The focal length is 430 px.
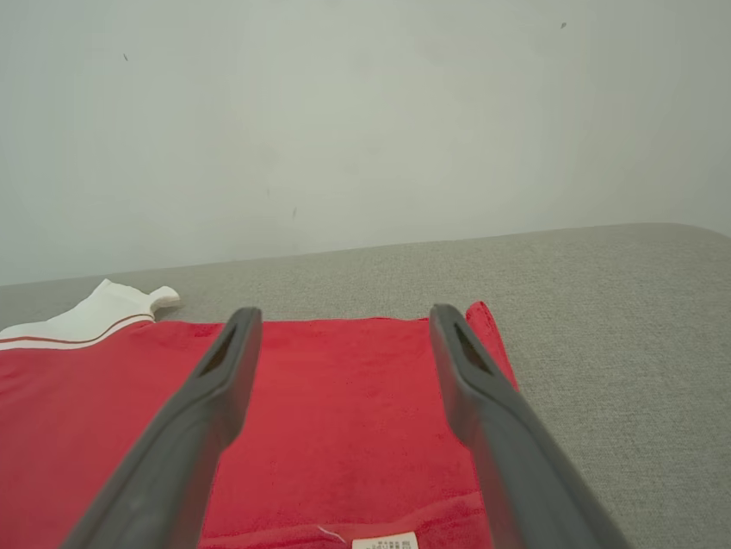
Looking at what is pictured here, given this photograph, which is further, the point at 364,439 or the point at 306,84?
the point at 306,84

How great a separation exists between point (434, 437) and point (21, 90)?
0.73 m

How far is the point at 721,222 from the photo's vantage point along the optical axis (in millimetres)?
602

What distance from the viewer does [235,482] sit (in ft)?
0.71

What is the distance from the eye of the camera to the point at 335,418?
9.68 inches

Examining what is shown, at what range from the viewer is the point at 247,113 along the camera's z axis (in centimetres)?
57.9

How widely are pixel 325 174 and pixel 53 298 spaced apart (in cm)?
36.8

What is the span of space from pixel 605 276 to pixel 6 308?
1.978 feet

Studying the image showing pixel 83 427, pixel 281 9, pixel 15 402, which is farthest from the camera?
pixel 281 9

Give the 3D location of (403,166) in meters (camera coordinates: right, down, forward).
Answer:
(0.053, -0.152, 0.599)

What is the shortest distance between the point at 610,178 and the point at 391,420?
0.52 m

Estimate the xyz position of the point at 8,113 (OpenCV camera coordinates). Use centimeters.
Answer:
(-53.1, -24.0, 59.9)

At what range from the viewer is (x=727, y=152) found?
0.56 metres

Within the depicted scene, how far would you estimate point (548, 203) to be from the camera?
608 millimetres

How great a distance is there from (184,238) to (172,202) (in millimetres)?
59

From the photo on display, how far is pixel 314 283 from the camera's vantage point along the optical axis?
1.312ft

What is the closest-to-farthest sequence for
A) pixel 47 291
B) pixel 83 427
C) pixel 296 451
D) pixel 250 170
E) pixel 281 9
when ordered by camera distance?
pixel 296 451
pixel 83 427
pixel 47 291
pixel 281 9
pixel 250 170

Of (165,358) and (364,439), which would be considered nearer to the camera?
(364,439)

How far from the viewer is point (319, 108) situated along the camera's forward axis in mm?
570

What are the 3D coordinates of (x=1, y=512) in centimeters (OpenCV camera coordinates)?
(-19.9, 13.0, 21.8)

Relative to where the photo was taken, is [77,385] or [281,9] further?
[281,9]

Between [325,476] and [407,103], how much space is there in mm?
484

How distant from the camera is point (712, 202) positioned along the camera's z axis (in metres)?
0.59
